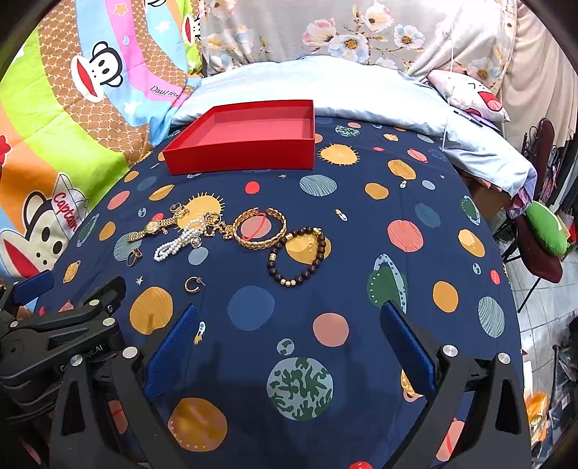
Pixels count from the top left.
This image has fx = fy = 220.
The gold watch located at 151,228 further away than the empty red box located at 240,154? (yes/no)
no

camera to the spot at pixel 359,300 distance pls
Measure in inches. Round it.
7 in

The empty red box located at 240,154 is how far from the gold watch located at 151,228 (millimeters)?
159 mm

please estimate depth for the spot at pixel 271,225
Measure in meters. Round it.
0.25 m

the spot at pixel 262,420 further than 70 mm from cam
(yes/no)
yes

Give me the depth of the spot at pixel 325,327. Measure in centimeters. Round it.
18 cm

